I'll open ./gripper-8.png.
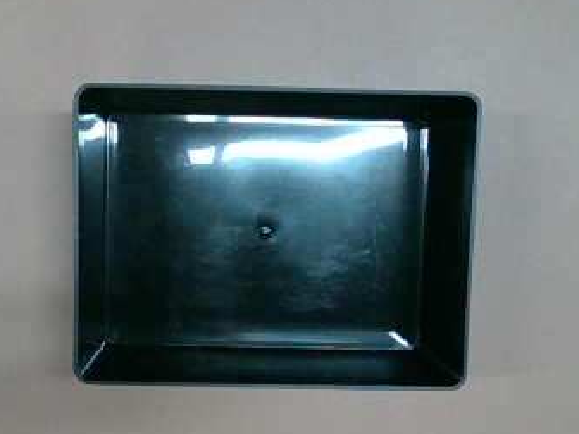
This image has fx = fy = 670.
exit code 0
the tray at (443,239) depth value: 24.1 inches
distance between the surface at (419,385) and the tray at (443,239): 5.2 inches
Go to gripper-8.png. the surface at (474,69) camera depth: 25.6 inches
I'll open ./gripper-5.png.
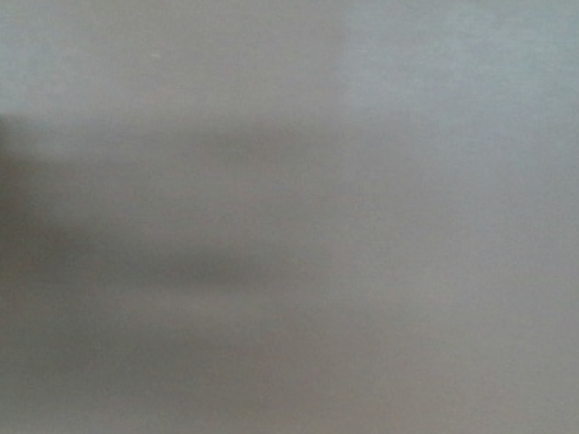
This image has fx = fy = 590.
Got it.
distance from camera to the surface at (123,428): 21.8 inches
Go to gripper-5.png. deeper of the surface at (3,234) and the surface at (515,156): The surface at (3,234)
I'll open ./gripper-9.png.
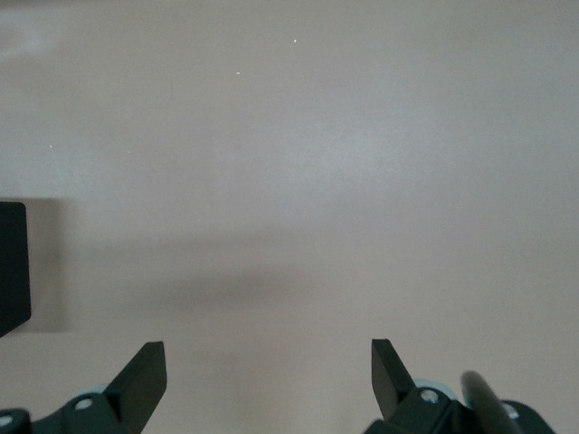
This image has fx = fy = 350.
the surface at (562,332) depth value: 25.5 inches
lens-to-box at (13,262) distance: 23.2 inches
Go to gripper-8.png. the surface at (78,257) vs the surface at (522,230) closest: The surface at (78,257)
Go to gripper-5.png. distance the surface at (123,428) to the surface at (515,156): 16.9 inches
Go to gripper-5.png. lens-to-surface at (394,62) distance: 18.0 inches
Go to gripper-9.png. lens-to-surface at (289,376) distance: 26.0 inches
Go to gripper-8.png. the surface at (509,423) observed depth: 26.2 inches
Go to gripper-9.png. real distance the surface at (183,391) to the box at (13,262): 14.9 inches
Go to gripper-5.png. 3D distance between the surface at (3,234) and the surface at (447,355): 16.1 inches
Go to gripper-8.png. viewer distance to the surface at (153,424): 24.7 inches
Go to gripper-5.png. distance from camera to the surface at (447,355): 19.6 inches
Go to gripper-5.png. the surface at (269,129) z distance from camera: 18.9 inches
